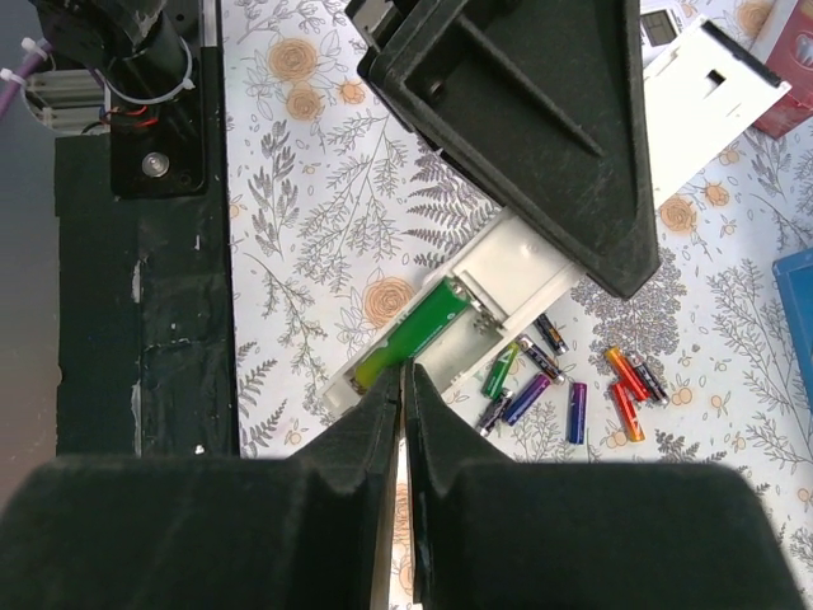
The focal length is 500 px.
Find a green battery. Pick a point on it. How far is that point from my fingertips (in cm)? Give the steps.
Where the fingertips would meet: pixel (402, 374), depth ≈ 14.9 cm
Green battery: pixel (447, 301), depth ≈ 14.0 cm
Ahead = object depth − fingertip depth = 14.0 − 14.9 = -0.9 cm
Right of the fingertips ≈ 1.3 cm
Down from the fingertips ≈ -2.2 cm
Distance = √(ahead² + right² + down²) = √((-0.9)² + 1.3² + (-2.2)²) = 2.7 cm
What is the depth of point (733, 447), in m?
0.36
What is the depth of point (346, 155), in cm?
38.7
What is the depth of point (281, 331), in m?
0.36
